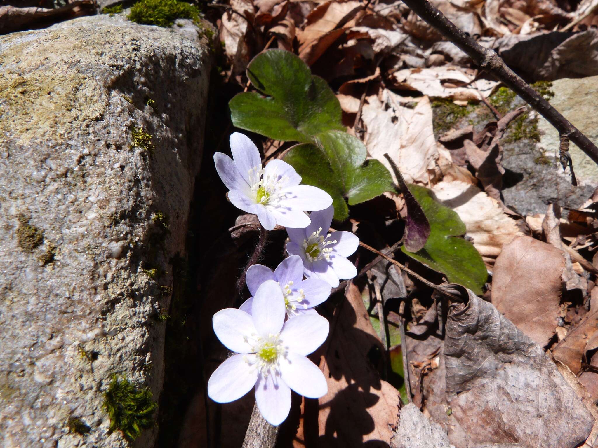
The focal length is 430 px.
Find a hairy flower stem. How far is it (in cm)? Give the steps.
Location: (252, 260)
Endpoints: (237, 299), (266, 230)
Span in pixels = sqrt((266 - 237)^2 + (299 - 230)^2) = 75 px
True span: about 1.4 cm
Depth = focal length * true span / span in pixels = 430 * 1.4 / 75 = 8.0 cm
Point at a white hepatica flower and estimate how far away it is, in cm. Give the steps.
Location: (268, 354)
Endpoints: (267, 420), (269, 280)
Span in pixels = sqrt((269 - 267)^2 + (420 - 280)^2) = 140 px
True span: about 2.2 cm
Depth = focal length * true span / span in pixels = 430 * 2.2 / 140 = 6.8 cm
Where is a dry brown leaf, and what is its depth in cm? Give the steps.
Location: (529, 287)
Endpoints: (523, 236), (537, 343)
Span in pixels = sqrt((537 - 523)^2 + (343 - 236)^2) = 108 px
True span: about 2.6 cm
Depth = focal length * true span / span in pixels = 430 * 2.6 / 108 = 10.4 cm
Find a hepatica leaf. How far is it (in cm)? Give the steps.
Location: (286, 100)
Endpoints: (238, 94), (340, 119)
Span in pixels = sqrt((340 - 238)^2 + (119 - 94)^2) = 105 px
True span: about 2.8 cm
Depth = focal length * true span / span in pixels = 430 * 2.8 / 105 = 11.5 cm
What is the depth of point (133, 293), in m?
0.066
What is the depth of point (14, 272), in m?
0.060
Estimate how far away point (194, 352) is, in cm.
8.5
